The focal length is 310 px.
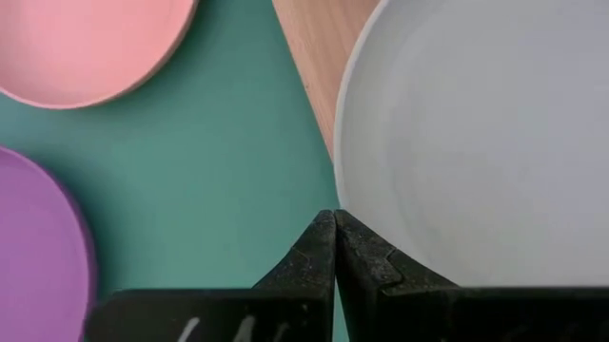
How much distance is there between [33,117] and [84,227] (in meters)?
0.102

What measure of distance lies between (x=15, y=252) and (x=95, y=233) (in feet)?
0.207

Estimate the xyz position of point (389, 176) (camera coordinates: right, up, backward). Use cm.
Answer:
(3.5, -0.1, -13.2)

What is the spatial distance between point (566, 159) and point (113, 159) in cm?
26.7

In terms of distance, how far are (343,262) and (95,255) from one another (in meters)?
0.209

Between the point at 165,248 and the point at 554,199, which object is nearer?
the point at 554,199

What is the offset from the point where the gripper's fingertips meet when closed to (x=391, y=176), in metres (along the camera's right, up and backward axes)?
(0.026, 0.018, -0.023)

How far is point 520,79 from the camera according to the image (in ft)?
0.440

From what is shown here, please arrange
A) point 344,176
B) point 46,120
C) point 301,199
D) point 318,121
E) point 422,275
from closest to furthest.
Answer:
point 422,275 → point 344,176 → point 318,121 → point 301,199 → point 46,120

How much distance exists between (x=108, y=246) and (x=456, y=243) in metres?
0.222

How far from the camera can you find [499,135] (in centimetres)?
13.4

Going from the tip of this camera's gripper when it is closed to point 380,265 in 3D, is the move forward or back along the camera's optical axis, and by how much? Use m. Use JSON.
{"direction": "back", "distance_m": 0.043}

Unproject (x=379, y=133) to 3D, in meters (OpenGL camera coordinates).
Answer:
(0.031, 0.017, -0.132)

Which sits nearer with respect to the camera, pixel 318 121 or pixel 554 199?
pixel 554 199

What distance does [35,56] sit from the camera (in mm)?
232

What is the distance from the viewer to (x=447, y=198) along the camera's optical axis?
0.437 feet

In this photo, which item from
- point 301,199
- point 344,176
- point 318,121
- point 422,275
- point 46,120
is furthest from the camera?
point 46,120

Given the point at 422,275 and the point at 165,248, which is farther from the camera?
the point at 165,248

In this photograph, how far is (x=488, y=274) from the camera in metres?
0.128

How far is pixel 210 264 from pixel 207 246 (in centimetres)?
1.2

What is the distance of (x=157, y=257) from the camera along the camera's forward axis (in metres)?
0.211

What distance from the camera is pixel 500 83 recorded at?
0.442ft

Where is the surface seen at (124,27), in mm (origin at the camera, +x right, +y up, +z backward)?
(-136, 109, -226)

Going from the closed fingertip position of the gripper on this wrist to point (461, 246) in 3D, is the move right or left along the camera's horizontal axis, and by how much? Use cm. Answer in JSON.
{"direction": "right", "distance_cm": 5.6}

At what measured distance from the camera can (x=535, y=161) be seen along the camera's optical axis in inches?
5.18

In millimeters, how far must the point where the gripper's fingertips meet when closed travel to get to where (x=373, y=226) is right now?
22

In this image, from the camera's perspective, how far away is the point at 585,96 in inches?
5.16
